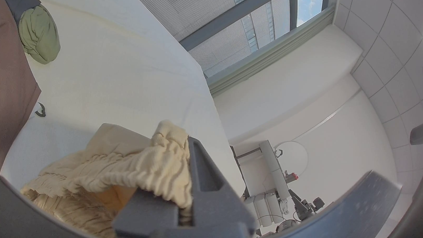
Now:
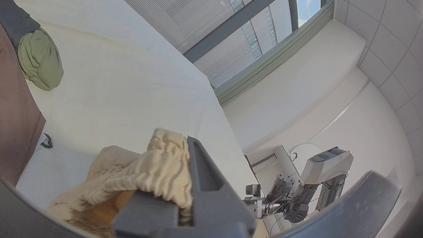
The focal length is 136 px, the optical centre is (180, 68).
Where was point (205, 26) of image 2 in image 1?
[204, 15]
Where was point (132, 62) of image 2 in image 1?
[127, 43]
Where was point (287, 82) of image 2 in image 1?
[280, 79]
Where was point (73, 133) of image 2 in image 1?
[66, 105]
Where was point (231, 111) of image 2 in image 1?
[221, 102]
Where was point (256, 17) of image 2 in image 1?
[256, 12]
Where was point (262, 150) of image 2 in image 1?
[248, 143]
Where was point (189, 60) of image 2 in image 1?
[184, 47]
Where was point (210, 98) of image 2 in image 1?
[202, 87]
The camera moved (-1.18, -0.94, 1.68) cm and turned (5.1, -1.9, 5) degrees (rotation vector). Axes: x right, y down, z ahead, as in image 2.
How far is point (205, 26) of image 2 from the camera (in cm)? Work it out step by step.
Same point in image 1: (204, 15)
Lens distortion: small
With the camera's turn undone = (204, 15) rotated by (-5.1, 1.9, -5) degrees = (204, 26)
Parallax in x = 204 - 205 = -1 px, too small to triangulate
Depth by eye ≈ 144.9 cm
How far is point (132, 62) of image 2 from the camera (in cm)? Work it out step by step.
Same point in image 1: (127, 43)
Lens distortion: small
With the camera's turn undone = (127, 43) rotated by (-5.1, 1.9, -5) degrees = (131, 60)
Parallax in y = 60 - 62 = -2 px, too small to triangulate
Depth by eye ≈ 53.2 cm
